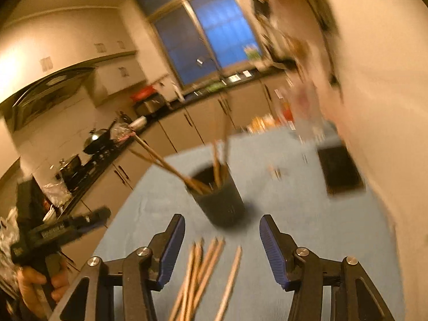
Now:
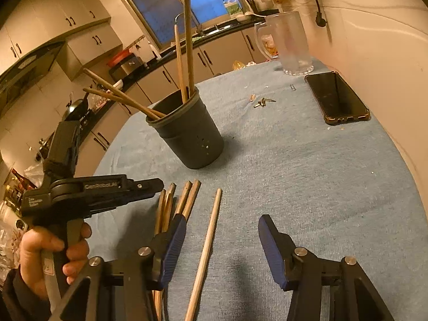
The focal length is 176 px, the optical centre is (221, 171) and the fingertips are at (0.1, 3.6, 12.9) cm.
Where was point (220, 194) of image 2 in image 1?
[240, 250]
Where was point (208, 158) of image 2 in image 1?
[230, 220]
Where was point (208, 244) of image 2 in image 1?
[230, 287]
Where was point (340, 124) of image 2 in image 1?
[340, 199]
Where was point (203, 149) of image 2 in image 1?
[227, 212]
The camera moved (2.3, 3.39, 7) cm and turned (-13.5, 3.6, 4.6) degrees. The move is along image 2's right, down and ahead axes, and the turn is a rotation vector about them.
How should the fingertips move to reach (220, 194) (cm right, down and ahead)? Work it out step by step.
Match in image 1: (240, 250)
Lens distortion: too large to triangulate
Depth by eye ≈ 21.3 cm
Right of the camera = (x - centre x) · depth / focal length = (220 - 221) · 21.3 / 176 = -0.1 cm
Down from the camera = (y - centre y) · depth / focal length = (194 - 171) · 21.3 / 176 = 2.8 cm
Offset = (right, down, depth) - fingertips = (-0.1, 2.8, 21.3) - (0.1, 3.6, 12.9) = (-0.2, -0.8, 8.4) cm
If I closed now, would that point be between the fingertips? no
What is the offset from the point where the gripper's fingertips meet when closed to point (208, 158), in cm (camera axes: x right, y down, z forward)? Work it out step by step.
Match in image 1: (230, 220)
Lens distortion: too large to triangulate
Depth by eye ≈ 25.0 cm
Right of the camera = (x - centre x) · depth / focal length = (208 - 221) · 25.0 / 176 = -1.8 cm
Down from the camera = (y - centre y) · depth / focal length = (158 - 171) · 25.0 / 176 = -1.8 cm
Offset = (right, down, depth) - fingertips = (-1.8, -1.8, 25.0) - (0.1, 3.6, 12.9) = (-1.9, -5.4, 12.1) cm
If I closed now, would that point be between the fingertips? no
